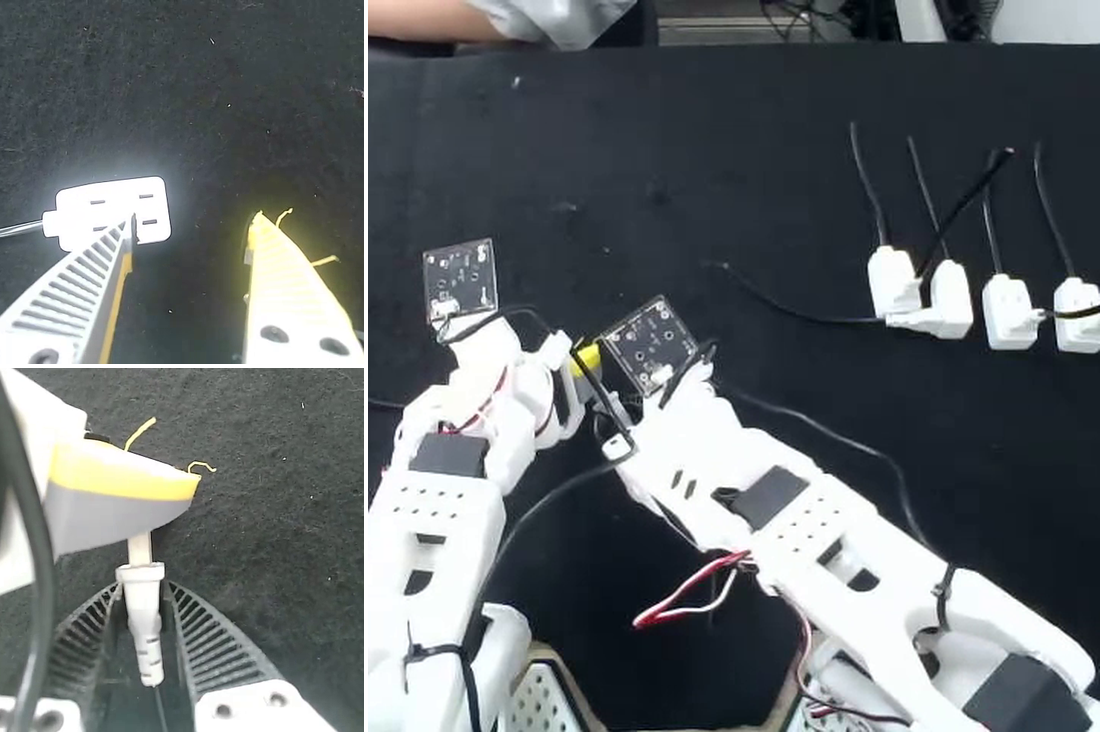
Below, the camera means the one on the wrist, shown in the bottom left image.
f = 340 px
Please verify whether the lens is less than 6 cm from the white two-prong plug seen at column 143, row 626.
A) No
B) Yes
A) No
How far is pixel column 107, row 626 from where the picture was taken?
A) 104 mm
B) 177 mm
A) 104 mm
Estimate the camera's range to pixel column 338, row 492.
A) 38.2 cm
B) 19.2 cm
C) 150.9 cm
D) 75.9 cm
B) 19.2 cm
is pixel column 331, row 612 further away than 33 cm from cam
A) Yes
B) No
B) No
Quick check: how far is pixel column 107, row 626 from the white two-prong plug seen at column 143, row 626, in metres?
0.019 m
